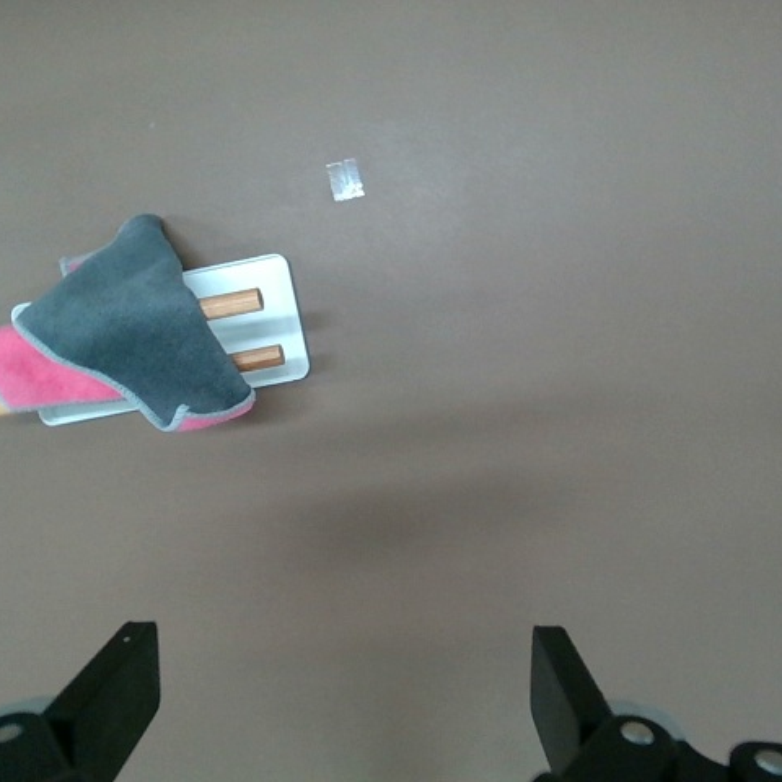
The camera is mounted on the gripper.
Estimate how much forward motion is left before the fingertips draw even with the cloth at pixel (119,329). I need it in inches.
Around 9.7 in
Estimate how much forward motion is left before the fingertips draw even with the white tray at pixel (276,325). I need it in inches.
Around 14.7 in
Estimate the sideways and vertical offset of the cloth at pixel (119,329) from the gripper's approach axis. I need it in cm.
16.2 cm left and 8.5 cm up
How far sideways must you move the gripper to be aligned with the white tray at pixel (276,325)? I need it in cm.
8.4 cm left
